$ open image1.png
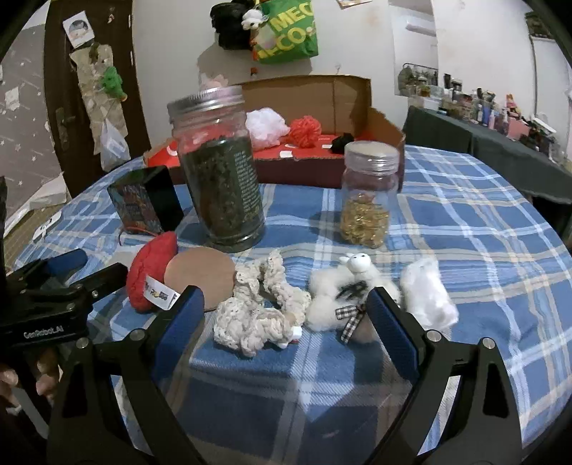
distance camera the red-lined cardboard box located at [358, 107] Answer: 40.2 cm.
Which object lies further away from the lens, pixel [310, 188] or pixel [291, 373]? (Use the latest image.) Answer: Pixel [310, 188].
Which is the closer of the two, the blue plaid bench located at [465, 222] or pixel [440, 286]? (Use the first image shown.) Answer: Pixel [440, 286].
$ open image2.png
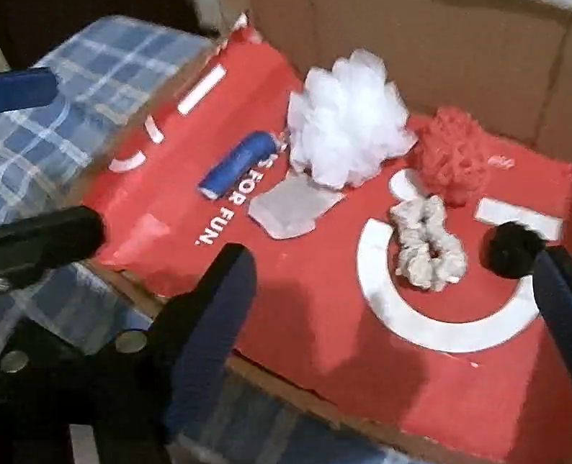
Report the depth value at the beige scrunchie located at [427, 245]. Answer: 28.9 cm.
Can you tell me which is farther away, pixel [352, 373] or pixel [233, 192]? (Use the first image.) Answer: Pixel [233, 192].
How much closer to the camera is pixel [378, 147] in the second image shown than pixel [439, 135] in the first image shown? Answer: 40.4 cm.
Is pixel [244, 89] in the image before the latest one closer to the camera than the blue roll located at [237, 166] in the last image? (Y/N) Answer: N.
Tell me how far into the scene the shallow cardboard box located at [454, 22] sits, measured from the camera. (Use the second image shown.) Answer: 28.2 cm.
